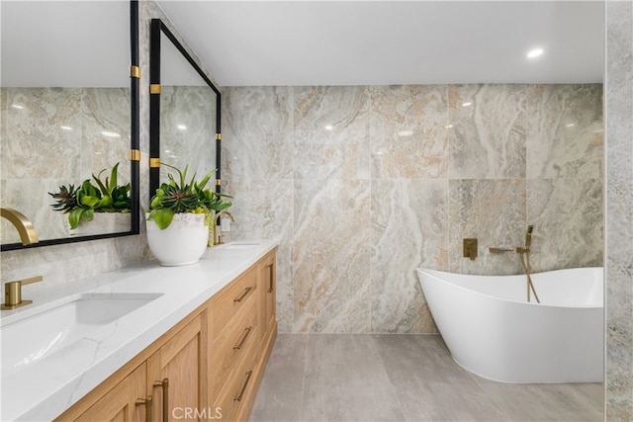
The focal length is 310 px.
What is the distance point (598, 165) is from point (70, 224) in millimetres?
3937

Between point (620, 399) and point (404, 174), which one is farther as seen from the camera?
point (404, 174)

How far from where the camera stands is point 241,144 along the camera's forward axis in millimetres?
2898

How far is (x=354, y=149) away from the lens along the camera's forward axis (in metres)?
2.88

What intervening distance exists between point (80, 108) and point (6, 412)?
1.15m

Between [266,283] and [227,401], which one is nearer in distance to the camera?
[227,401]

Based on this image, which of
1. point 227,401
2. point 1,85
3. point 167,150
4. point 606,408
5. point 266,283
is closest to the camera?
point 1,85

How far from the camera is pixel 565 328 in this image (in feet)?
6.50

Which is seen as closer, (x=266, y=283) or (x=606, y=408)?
(x=606, y=408)

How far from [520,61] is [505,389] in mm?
2403

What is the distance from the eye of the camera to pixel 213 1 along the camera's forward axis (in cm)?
170

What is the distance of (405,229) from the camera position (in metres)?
2.87

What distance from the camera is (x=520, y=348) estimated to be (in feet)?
6.70

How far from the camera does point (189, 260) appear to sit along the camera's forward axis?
4.96 feet

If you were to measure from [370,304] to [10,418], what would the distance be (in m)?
2.72

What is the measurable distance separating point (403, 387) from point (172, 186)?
6.19 feet

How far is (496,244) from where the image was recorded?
286 centimetres

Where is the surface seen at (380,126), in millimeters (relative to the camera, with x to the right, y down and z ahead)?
(595, -793, 2875)

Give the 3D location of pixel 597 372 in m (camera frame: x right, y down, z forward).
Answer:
(1.87, 1.07, 2.04)

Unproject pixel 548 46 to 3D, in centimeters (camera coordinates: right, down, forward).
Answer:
(166, -117, 220)

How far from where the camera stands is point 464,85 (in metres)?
2.87

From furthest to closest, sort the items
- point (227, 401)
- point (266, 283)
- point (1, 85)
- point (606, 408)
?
point (266, 283) > point (227, 401) > point (606, 408) > point (1, 85)

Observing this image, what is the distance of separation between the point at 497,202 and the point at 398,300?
1305mm
